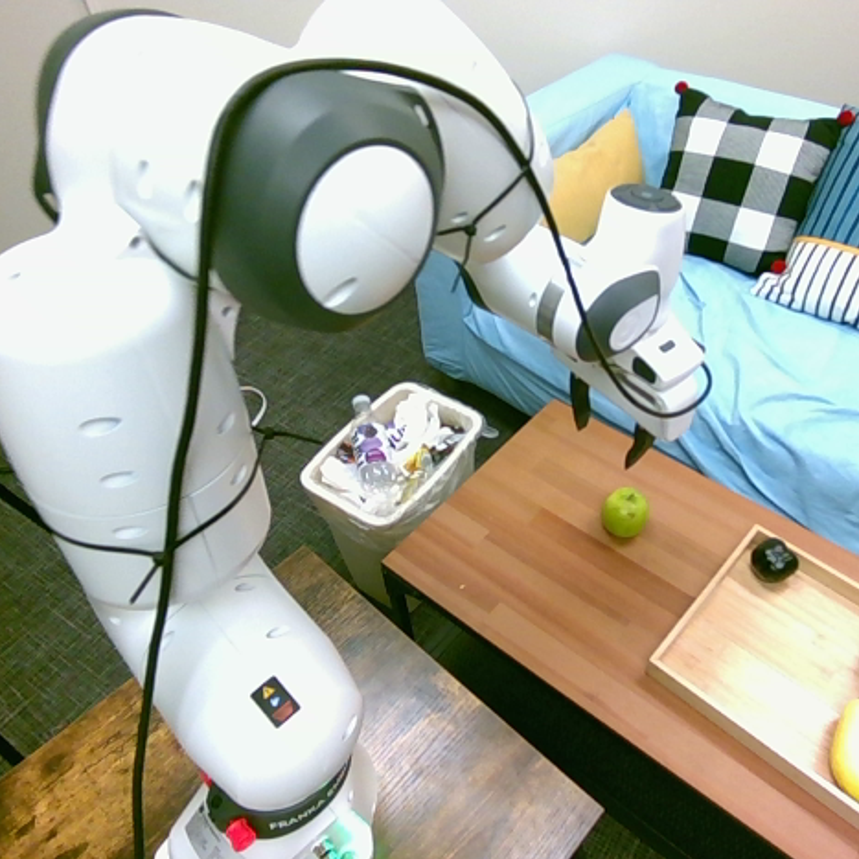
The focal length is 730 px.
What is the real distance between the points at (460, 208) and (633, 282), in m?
0.246
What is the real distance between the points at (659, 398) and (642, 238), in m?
0.184
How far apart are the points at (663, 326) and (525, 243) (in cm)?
17.9
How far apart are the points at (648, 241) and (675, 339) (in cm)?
13.3
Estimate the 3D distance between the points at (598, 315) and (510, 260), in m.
0.104
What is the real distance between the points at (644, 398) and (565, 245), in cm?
20.9
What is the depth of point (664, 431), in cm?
79.2
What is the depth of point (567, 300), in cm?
64.5
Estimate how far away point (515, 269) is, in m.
0.675
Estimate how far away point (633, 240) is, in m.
0.654
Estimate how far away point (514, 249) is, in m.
0.679
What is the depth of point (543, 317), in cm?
66.8
